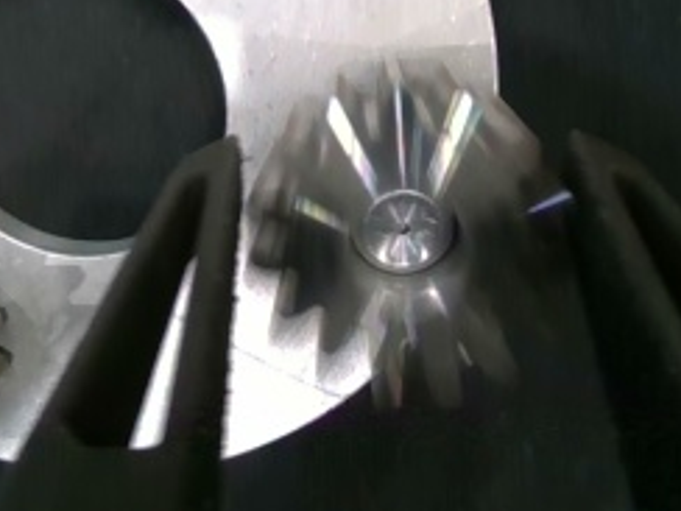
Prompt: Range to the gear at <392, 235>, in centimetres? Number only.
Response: 11.2

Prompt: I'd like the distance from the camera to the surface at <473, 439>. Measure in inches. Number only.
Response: 6.8

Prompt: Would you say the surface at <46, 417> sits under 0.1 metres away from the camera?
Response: Yes.

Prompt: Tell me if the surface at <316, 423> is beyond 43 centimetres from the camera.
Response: No.

